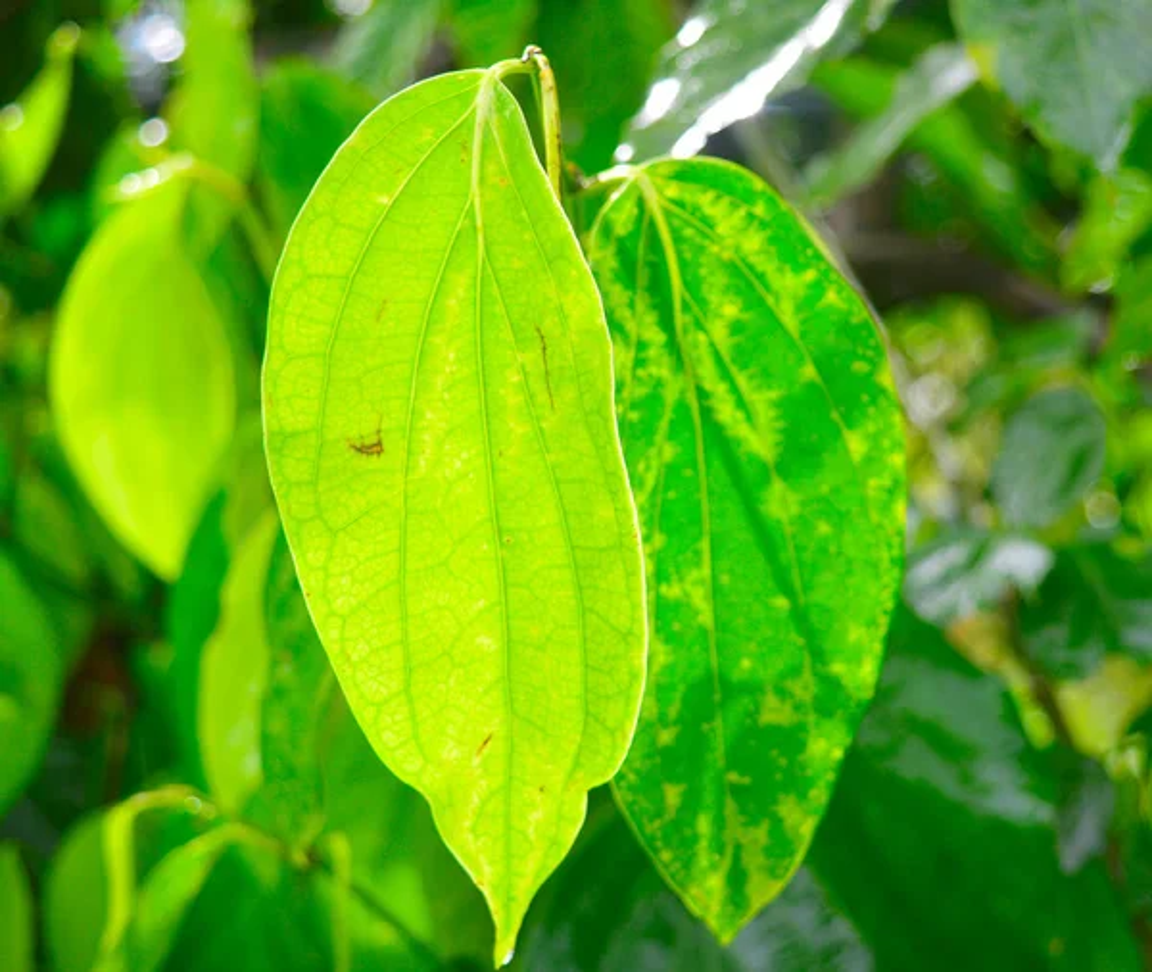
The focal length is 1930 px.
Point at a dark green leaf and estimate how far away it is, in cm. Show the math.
Position in the image: (747, 519)
Endpoints: (736, 168), (759, 905)
Size in the image = √((759 - 736)² + (905 - 168)²) = 737 px
Physical size ≈ 12.0 cm
Depth = focal length · physical size / size in the image = 1930 · 12.0 / 737 = 31.4 cm
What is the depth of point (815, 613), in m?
0.31
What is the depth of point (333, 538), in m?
0.28
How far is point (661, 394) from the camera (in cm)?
31.9
